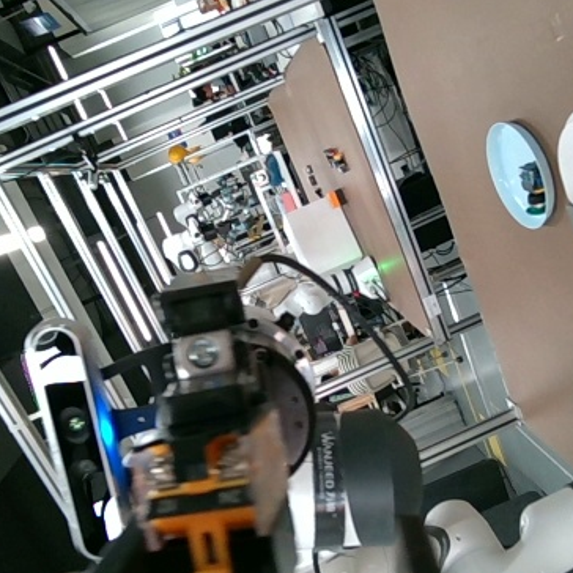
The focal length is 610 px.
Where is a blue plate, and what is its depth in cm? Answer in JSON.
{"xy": [513, 150], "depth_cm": 97.2}
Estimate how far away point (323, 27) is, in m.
1.999
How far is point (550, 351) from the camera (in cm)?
125.0
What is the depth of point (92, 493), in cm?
31.7
